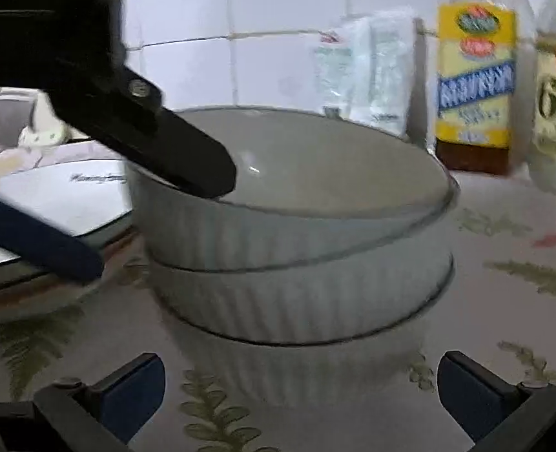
the spot at (301,95) rearward offset from the spot at (346,346): 41 cm
the spot at (39,294) rearward offset from the spot at (225,361): 7 cm
the spot at (202,277) rearward offset from the spot at (97,117): 2 cm
